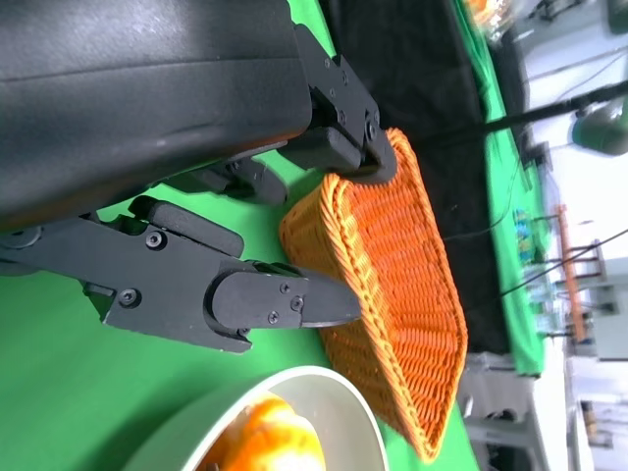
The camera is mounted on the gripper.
depth reading for the spot at <369, 195> (inches): 17.4
sensor-to-spot at <319, 390> distance (inches): 10.1
estimated depth of the spot at <234, 123> (inches): 3.1
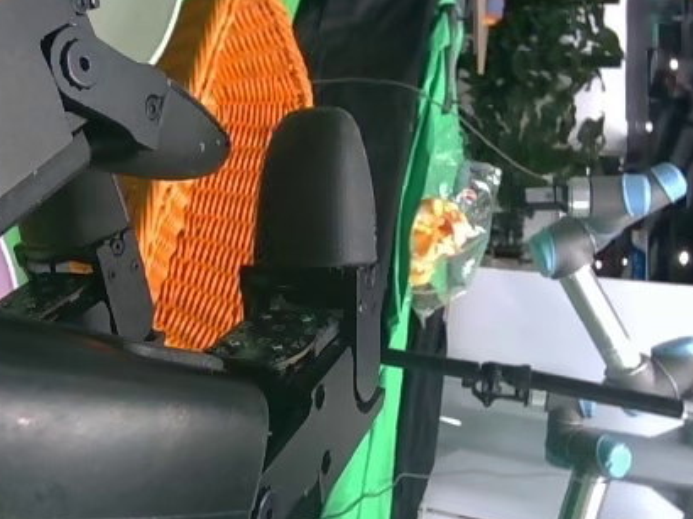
depth reading for the spot at <218, 85> (inches): 22.0
sensor-to-spot at <127, 252> distance (inches): 6.5
estimated depth of the spot at <676, 117> (inches): 238.2
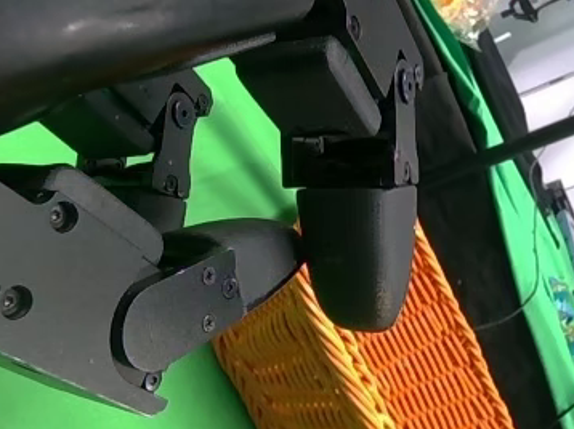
depth reading for the spot at <276, 138> (inches): 19.3
sensor-to-spot at <468, 80> distance (inches): 35.0
estimated depth of the spot at <488, 332> (inches): 37.3
